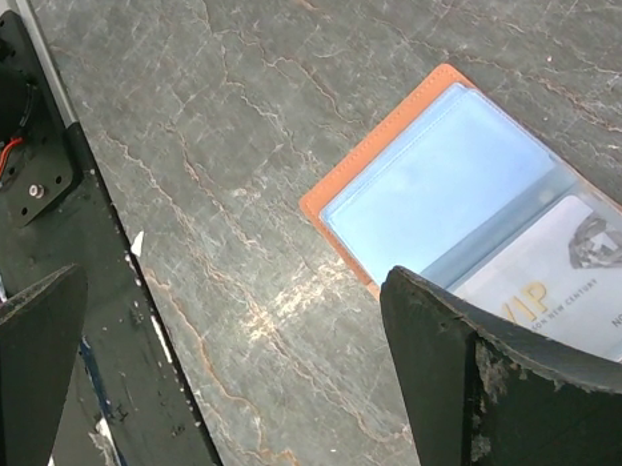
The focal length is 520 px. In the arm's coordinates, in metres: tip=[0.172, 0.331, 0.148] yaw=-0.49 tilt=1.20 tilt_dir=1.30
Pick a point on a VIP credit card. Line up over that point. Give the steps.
VIP credit card: at (570, 281)
Spot straight below the gripper: (362, 311)
Error right in the picture ≈ 0.092 m
Error up in the picture ≈ 0.007 m
Picture right, in the arm's axes = (cos(yaw), sin(yaw)) = (cos(-0.49), sin(-0.49)) = (0.882, -0.471)
Picture up, in the arm's axes = (-sin(yaw), cos(yaw)) = (0.471, 0.882)
Move = error right × picture right + error up × picture up = 0.092 × (0.882, -0.471) + 0.007 × (0.471, 0.882) = (0.084, -0.037) m
Goal = tip + move = (0.172, 0.331) + (0.084, -0.037) = (0.256, 0.294) m
Distance to move = √(0.084² + (-0.037)²) = 0.092 m
Lined up before moving (within 0.02 m)? 0.092 ≥ 0.02, so no
